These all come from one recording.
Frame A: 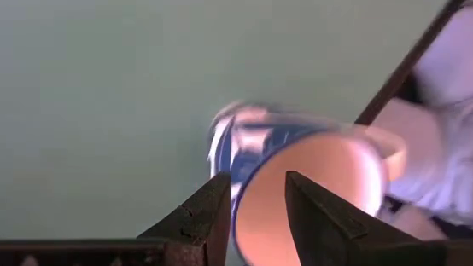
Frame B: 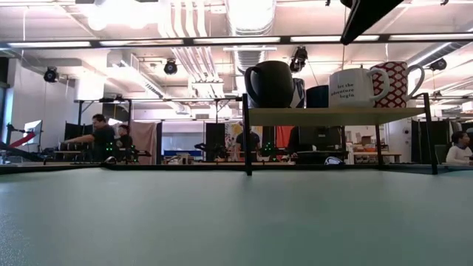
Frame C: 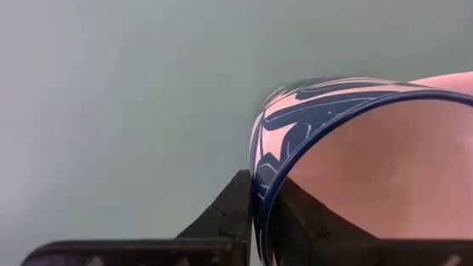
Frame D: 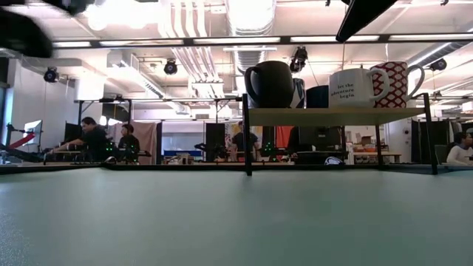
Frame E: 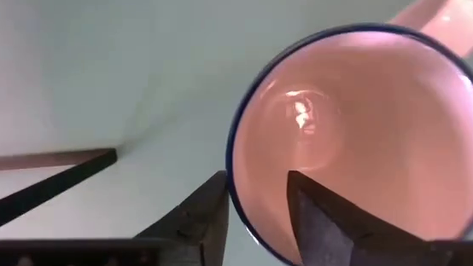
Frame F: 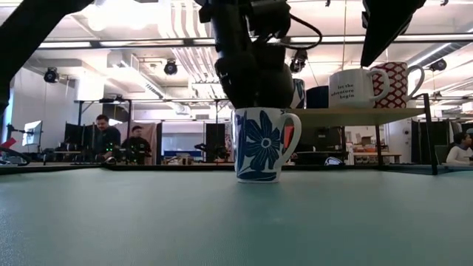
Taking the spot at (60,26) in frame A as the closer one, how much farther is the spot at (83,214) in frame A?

Approx. 4.1 cm.

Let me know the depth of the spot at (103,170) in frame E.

Approx. 20.8 cm.

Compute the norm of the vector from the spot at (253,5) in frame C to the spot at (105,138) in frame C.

Approx. 12.7 cm.

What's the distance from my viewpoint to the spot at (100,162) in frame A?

Approx. 20.4 cm.

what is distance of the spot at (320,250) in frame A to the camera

Approx. 7.3 cm.

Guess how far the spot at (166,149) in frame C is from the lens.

Approx. 18.8 cm.

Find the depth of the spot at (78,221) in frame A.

Approx. 21.1 cm.

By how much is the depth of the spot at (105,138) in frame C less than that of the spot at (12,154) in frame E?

3.2 cm.

